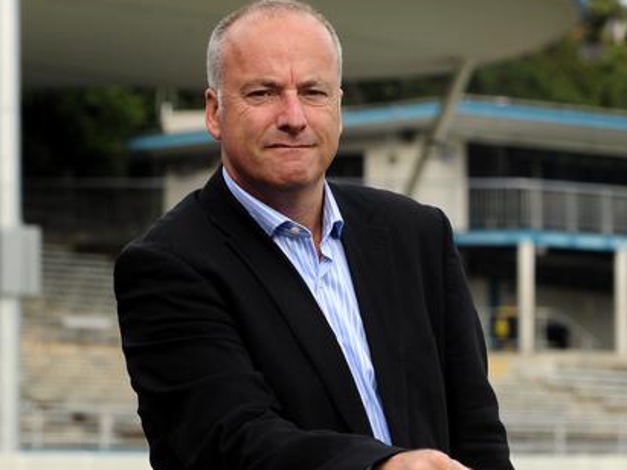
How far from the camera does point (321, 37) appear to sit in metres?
4.46

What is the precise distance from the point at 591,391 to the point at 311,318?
39523mm

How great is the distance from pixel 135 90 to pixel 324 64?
63.5 m

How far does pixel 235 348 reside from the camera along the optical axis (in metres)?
4.40

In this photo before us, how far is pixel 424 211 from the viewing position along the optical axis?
4.81m

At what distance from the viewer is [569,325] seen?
52343mm

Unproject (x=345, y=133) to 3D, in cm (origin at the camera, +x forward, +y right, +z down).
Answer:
(5234, 72, -229)

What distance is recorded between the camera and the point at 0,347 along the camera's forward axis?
76.3ft

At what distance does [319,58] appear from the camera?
175 inches

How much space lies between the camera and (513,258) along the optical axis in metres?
52.3

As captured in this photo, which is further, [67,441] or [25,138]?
[25,138]

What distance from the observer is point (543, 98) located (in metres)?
79.0

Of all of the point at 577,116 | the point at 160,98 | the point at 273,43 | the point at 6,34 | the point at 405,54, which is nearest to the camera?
the point at 273,43

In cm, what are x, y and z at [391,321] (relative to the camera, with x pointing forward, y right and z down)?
(457, 15, 17)

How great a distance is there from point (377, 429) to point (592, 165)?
5108 cm

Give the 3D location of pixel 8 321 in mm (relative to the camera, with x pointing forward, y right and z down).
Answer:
(23173, -3049, 861)

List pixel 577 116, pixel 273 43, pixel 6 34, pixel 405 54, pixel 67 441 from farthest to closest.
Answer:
1. pixel 577 116
2. pixel 405 54
3. pixel 67 441
4. pixel 6 34
5. pixel 273 43

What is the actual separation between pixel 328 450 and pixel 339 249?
1.82ft

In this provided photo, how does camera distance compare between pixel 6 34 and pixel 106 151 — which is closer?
pixel 6 34

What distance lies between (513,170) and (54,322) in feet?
50.5

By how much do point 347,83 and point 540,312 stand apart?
8006 millimetres

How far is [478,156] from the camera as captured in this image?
2076 inches

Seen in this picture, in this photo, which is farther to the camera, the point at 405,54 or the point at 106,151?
the point at 106,151
